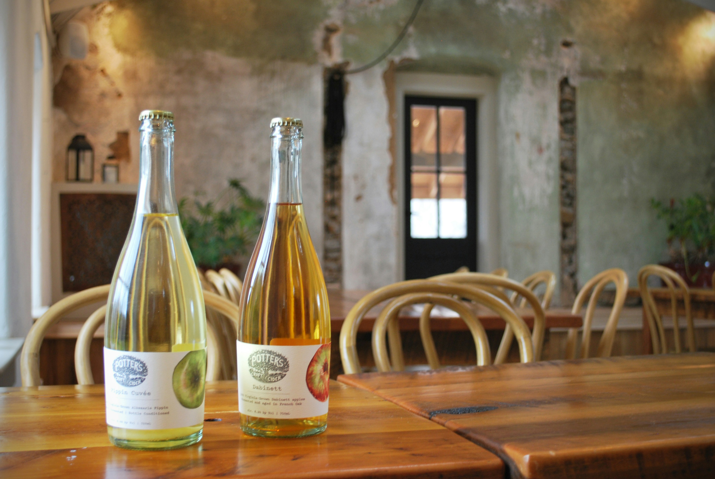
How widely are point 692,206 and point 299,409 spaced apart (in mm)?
6226

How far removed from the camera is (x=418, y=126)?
5805mm

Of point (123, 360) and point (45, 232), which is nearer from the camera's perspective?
point (123, 360)

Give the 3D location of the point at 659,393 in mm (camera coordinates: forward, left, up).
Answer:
(742, -353, -181)

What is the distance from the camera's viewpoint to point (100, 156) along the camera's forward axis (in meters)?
4.88

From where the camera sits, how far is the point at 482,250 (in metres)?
5.89

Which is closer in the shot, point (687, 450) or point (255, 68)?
point (687, 450)

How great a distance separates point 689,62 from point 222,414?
6.98 meters

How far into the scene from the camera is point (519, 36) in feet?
19.1

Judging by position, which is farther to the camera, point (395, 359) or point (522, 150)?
point (522, 150)

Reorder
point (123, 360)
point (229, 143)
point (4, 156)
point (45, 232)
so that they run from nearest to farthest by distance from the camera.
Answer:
point (123, 360), point (4, 156), point (45, 232), point (229, 143)

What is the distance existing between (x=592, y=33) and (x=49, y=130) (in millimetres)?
4862

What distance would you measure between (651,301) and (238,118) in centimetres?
353

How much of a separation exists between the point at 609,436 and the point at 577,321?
5.11 ft

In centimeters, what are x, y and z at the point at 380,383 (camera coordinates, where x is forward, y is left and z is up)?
(81, -3, -18)

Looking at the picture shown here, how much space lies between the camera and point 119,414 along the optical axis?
1.55 feet

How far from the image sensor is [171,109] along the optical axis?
17.1 feet

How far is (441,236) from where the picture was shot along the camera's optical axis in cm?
587

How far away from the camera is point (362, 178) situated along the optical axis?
5.49 metres

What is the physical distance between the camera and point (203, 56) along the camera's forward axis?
17.0ft

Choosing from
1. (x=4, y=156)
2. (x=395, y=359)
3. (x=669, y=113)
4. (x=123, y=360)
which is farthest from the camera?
(x=669, y=113)

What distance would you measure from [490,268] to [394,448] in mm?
5493

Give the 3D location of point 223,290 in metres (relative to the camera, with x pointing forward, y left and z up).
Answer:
(2.32, 0.49, -0.19)
